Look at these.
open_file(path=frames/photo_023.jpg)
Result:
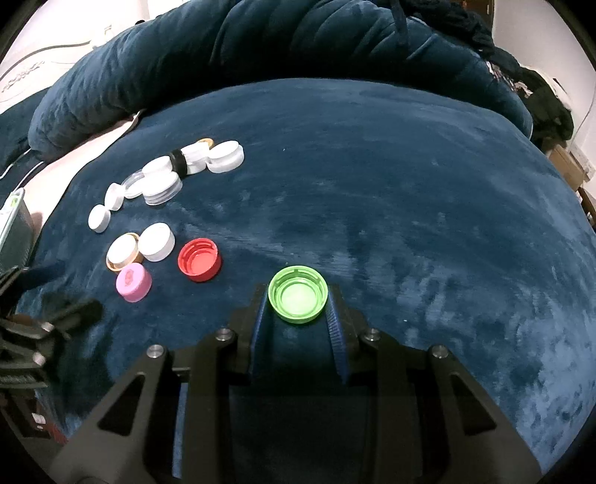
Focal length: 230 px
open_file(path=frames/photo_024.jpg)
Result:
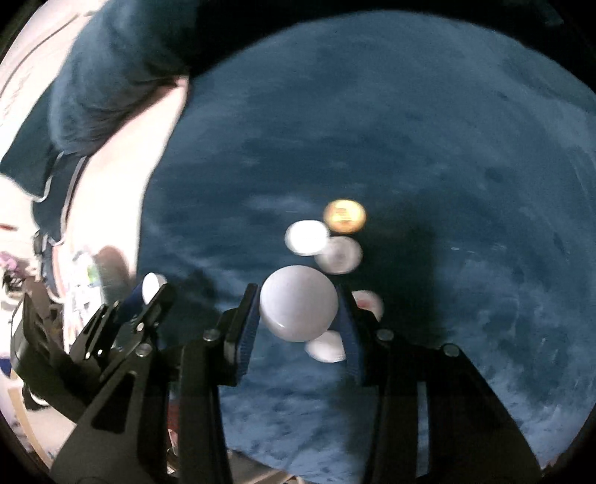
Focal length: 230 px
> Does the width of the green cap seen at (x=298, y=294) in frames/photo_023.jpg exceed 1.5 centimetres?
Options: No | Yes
Yes
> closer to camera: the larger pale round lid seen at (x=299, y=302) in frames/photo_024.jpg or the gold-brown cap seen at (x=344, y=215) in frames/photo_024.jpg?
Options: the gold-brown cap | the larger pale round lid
the larger pale round lid
